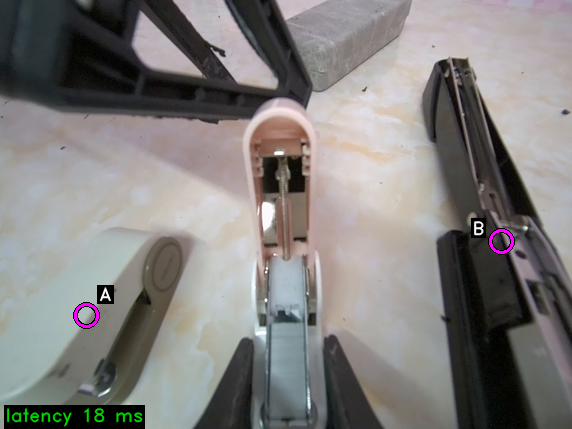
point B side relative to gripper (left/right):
Right.
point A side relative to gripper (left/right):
Left.
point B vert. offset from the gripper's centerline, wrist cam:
3.7 cm up.
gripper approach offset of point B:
1.6 cm.
